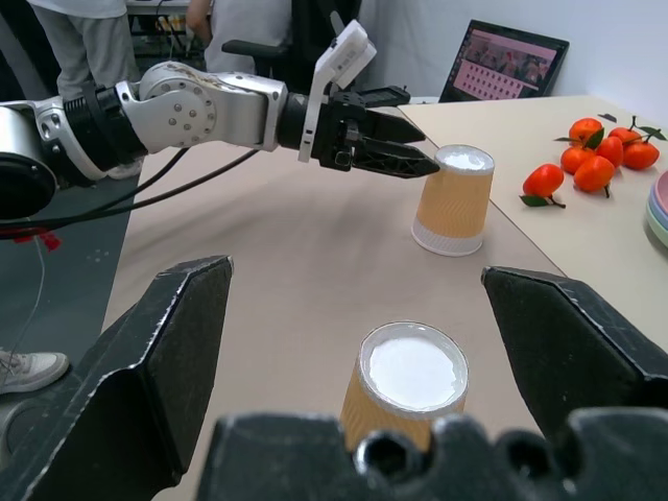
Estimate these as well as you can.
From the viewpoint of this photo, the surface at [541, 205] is 47.9 centimetres away.
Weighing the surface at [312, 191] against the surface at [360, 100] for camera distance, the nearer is the surface at [360, 100].
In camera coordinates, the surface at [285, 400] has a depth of 27.0 centimetres.
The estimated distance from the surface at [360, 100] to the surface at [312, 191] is 15.2 centimetres.
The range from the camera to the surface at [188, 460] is 6.9 centimetres.
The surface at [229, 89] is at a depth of 32.1 centimetres.
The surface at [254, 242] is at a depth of 39.9 centimetres.
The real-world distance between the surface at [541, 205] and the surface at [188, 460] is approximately 50.1 centimetres.
